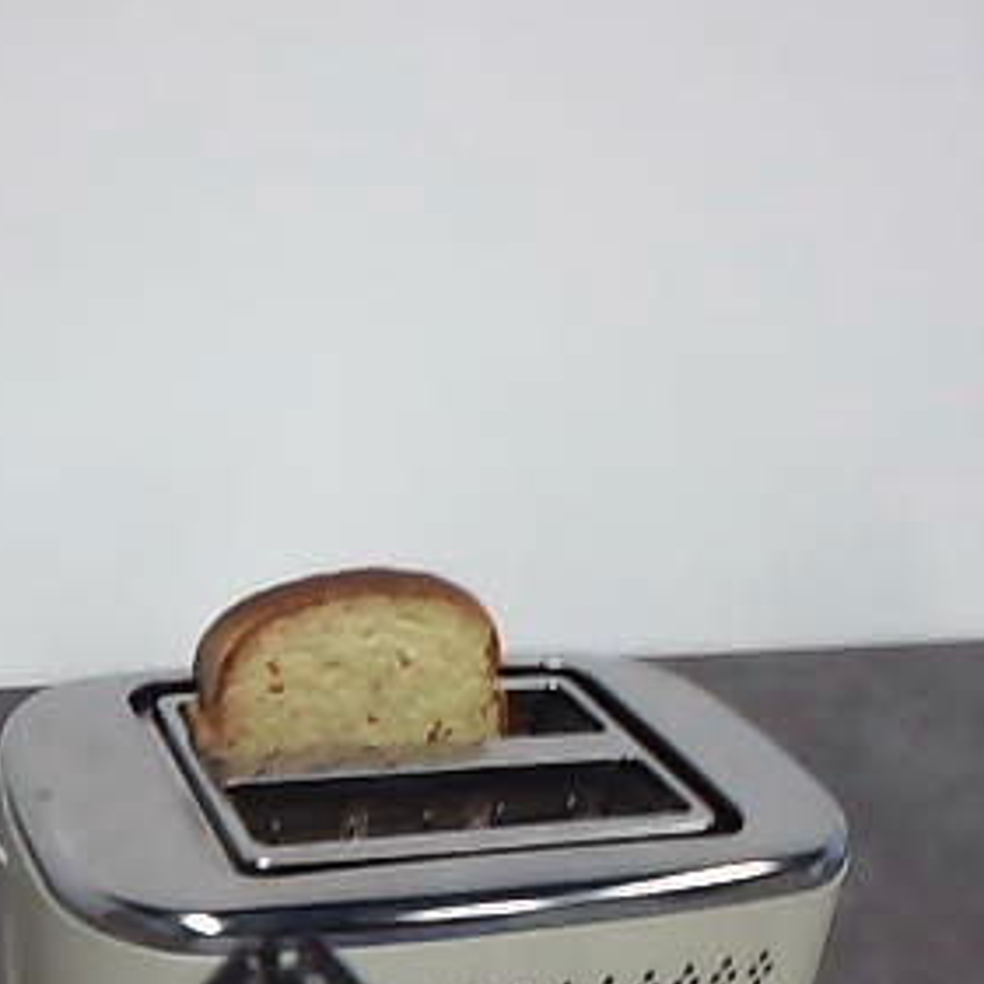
Is the bread under 7 cm across? (Y/N)
Y
Direction check: does moving the toaster to the bread mean going left or right in the image?
left
In image coordinates, must the toaster move up or down to reach the bread?
up
